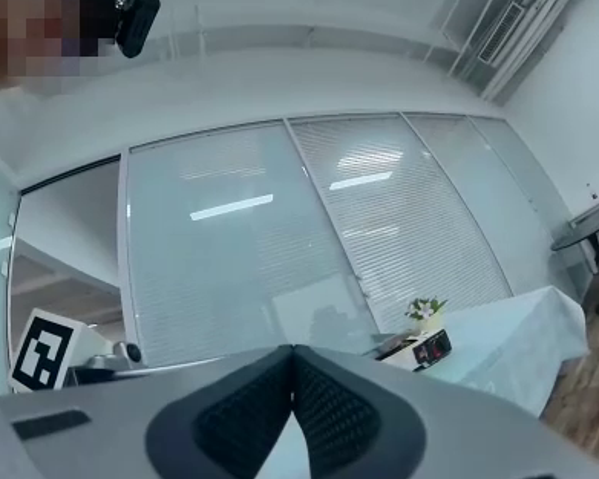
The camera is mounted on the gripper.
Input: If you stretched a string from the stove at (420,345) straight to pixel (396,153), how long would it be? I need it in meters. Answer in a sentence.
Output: A string stretched from the stove at (420,345) to pixel (396,153) would measure 1.455 meters.
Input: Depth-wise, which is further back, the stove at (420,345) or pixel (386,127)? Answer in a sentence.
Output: Looking at the stove at (420,345) and pixel (386,127), the one further back is pixel (386,127).
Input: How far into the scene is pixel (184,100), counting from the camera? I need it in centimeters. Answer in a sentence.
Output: Pixel (184,100) is at a depth of 148.6 centimeters.
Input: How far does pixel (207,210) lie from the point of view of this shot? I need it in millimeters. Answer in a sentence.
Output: The range from the camera to pixel (207,210) is 1181 millimeters.
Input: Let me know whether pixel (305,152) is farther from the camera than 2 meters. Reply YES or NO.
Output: NO
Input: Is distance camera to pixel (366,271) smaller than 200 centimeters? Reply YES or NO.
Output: YES
